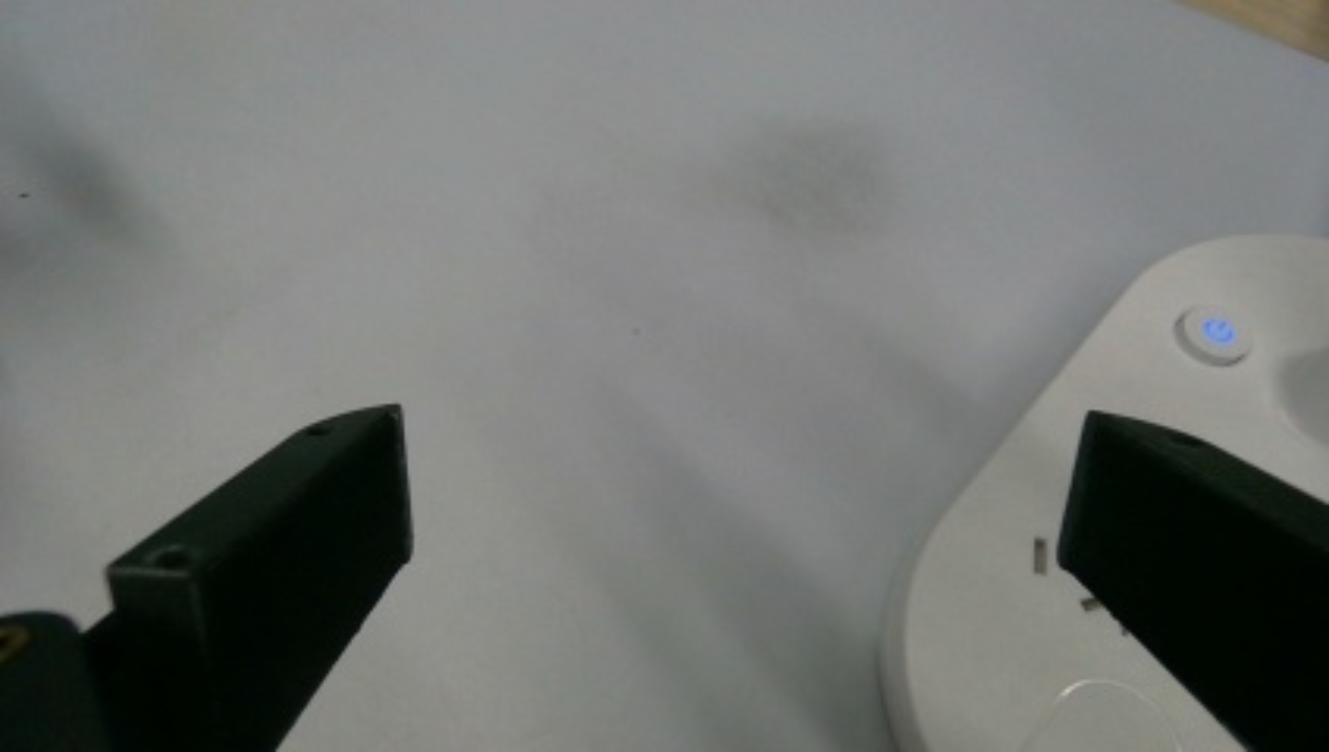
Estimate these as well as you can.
Question: The small round power button seen at (1211, 330): how wide in centimeters? Just the number.
Answer: 1.6

